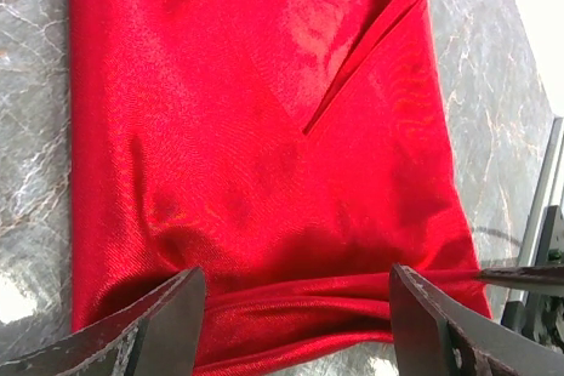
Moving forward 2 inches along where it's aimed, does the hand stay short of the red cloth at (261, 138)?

Yes

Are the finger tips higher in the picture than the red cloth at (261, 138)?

No.

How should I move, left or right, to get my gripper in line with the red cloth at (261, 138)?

Left for the red cloth at (261, 138).

